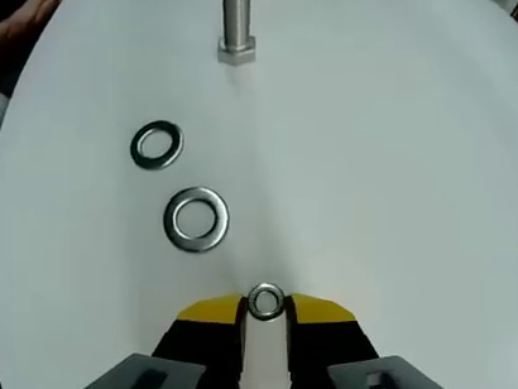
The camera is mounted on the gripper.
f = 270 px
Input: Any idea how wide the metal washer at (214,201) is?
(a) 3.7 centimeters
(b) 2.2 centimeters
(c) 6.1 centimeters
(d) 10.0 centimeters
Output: (a)
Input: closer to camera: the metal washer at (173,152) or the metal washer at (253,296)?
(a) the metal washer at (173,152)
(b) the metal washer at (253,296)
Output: (b)
